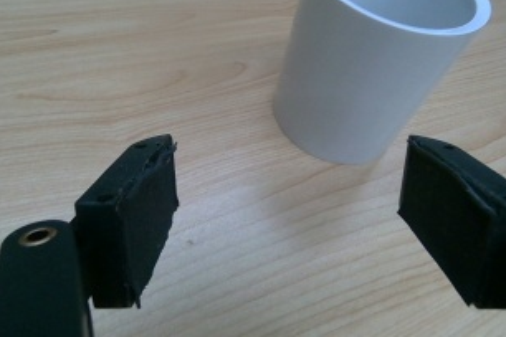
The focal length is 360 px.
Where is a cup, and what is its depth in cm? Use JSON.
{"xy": [376, 47], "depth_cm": 15.0}
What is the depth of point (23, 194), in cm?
17.5
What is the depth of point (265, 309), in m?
0.160
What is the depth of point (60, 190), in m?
0.179
